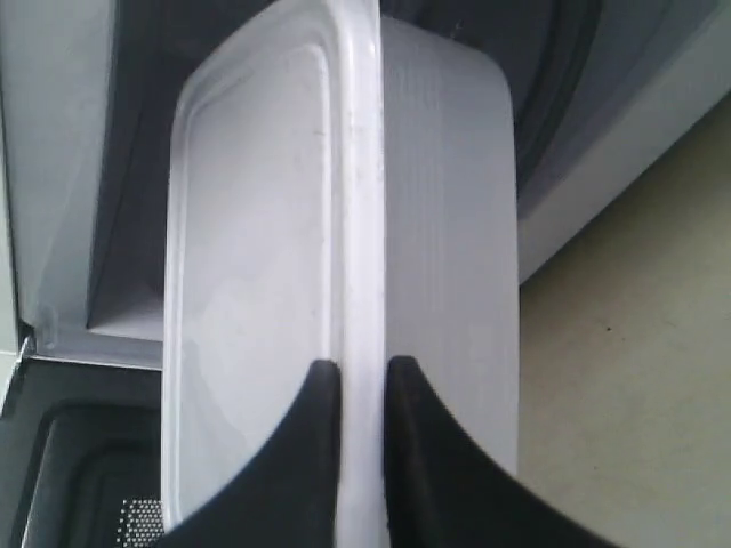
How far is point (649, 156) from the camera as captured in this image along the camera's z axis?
0.232 m

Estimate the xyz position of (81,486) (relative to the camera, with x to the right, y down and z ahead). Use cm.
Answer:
(-13.6, 11.5, 27.5)

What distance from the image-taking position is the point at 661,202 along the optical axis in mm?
250

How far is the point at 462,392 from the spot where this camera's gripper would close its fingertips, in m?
0.054

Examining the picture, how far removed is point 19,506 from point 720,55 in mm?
340

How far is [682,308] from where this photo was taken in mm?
231

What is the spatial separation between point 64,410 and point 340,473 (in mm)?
236

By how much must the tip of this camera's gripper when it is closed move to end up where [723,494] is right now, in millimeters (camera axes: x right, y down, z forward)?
(129, 55, 81)

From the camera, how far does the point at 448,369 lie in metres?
0.165

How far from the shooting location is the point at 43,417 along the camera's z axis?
0.278 meters

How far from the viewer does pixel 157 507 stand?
28.5 centimetres

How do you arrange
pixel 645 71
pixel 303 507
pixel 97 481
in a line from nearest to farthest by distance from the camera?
1. pixel 303 507
2. pixel 645 71
3. pixel 97 481

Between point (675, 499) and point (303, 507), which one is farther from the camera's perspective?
point (675, 499)

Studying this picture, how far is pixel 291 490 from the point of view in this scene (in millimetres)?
73

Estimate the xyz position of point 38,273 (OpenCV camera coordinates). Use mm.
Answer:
(-140, 10, 246)

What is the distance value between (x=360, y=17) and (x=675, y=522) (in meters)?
0.216

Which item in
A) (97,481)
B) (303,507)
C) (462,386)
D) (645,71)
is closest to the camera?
(303,507)

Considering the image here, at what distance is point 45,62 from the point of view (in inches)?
6.63

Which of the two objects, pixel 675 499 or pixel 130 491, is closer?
pixel 675 499

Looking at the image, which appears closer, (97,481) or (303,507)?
(303,507)

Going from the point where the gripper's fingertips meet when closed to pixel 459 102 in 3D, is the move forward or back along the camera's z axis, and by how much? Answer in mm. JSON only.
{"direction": "forward", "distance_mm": 56}

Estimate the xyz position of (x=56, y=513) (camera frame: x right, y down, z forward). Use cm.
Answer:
(-14.3, 12.3, 26.5)

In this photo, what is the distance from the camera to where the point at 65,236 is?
23.3cm

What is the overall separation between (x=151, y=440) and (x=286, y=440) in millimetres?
245

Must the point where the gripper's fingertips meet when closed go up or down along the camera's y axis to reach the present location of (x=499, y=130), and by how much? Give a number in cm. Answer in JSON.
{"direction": "up", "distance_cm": 7.0}

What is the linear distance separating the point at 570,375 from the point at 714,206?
4.11 inches

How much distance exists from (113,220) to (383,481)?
204mm
